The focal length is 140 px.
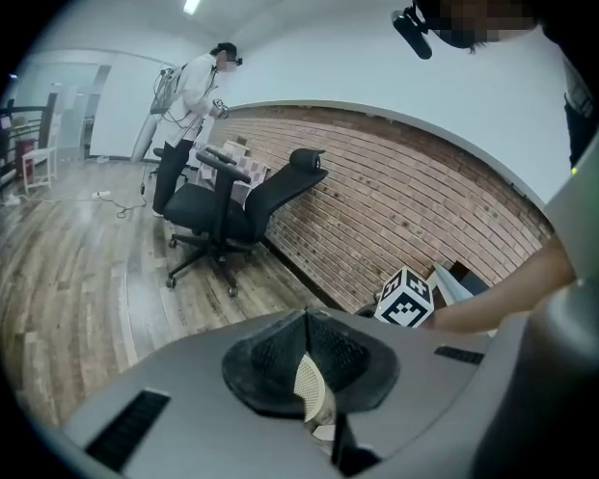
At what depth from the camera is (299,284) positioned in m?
1.23

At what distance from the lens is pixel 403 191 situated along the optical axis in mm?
749

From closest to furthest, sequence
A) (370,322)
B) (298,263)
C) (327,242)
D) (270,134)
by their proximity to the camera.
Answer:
(370,322)
(327,242)
(298,263)
(270,134)

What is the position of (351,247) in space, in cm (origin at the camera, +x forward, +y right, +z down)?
(98.4, 36.3, 5.5)

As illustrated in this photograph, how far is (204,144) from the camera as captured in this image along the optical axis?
1.10 meters

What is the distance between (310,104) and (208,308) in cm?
170.9

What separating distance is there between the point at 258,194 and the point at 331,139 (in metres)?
0.72

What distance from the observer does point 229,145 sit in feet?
4.89

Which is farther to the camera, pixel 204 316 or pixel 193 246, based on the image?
pixel 193 246

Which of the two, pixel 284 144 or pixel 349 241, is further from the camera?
pixel 284 144

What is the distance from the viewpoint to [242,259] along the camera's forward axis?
1.19m

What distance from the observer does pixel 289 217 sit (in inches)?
51.29

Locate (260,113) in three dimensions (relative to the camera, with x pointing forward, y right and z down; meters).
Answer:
(1.495, -0.506, -1.624)

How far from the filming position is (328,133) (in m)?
1.00

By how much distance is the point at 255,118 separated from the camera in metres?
1.57

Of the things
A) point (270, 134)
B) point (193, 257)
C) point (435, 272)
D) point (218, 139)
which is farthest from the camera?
point (218, 139)

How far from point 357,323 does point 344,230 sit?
98.1 centimetres

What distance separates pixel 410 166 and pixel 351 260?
732mm

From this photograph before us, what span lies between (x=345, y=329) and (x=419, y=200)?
3.174 feet

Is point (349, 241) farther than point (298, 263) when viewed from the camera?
No

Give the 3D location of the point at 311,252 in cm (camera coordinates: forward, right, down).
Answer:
(119.4, 9.5, 10.3)

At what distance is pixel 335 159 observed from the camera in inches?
39.36

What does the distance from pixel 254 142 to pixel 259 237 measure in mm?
1427
